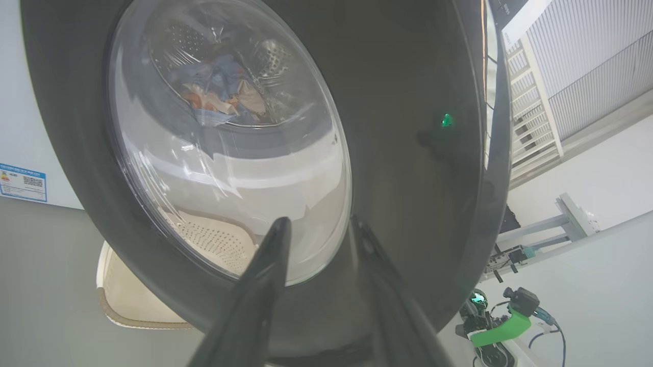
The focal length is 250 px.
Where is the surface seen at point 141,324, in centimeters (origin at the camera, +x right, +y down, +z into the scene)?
(-31.2, 21.4, 40.4)

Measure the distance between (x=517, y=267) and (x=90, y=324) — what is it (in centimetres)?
170.0

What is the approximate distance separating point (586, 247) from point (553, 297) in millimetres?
284

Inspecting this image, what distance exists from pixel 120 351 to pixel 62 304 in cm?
14.2

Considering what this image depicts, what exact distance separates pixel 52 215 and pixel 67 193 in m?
0.085

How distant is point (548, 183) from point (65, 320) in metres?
3.355

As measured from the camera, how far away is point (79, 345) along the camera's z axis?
16.82 inches

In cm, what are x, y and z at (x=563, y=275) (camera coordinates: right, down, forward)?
(112.6, 37.4, 114.3)

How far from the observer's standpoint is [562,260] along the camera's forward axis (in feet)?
3.837

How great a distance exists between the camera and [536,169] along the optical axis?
256.6 cm

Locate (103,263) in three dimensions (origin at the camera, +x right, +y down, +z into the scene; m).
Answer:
(-0.374, 0.110, 0.401)

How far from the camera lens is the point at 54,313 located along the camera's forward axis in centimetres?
42.7

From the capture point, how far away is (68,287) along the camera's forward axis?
1.509 feet

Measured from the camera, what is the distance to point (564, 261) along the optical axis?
3.808 ft

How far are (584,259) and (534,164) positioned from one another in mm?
1849

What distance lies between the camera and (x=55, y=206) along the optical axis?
1.669 ft

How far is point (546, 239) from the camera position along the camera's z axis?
1.498 m

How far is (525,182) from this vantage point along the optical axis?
2581 millimetres
